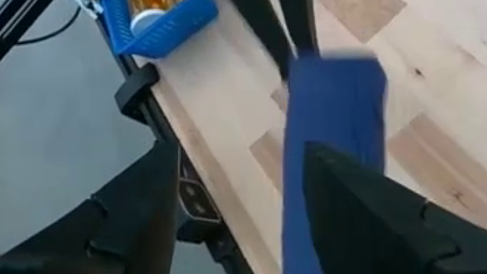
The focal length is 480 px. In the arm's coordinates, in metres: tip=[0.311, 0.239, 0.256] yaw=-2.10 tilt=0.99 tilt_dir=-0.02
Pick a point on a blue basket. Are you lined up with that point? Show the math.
Blue basket: at (187, 16)
Going straight down, the gripper lands at: (466, 257)
Error right in the picture ~ -0.199 m
Error up in the picture ~ 0.238 m
Picture right, in the arm's axes = (cos(yaw), sin(yaw)) = (cos(-2.10), sin(-2.10)) = (-0.505, -0.863)
Picture up, in the arm's axes = (-sin(yaw), cos(yaw)) = (0.863, -0.505)
Move = error right * picture right + error up * picture up = -0.199 * (-0.505, -0.863) + 0.238 * (0.863, -0.505) = (0.306, 0.052) m
New position = tip + move = (0.311, 0.239) + (0.306, 0.052) = (0.617, 0.291) m
Distance to move = sqrt(0.306**2 + 0.052**2) = 0.310 m
Lined up (within 0.02 m)? 0.310 >= 0.02, so no
